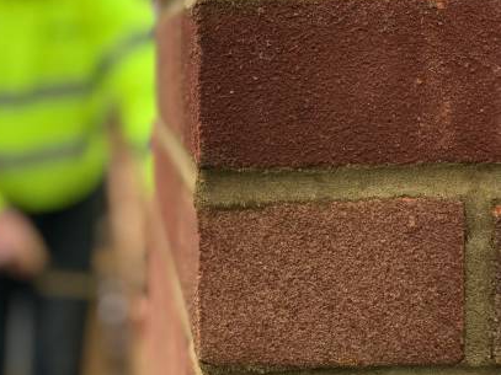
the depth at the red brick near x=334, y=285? 61.0 cm
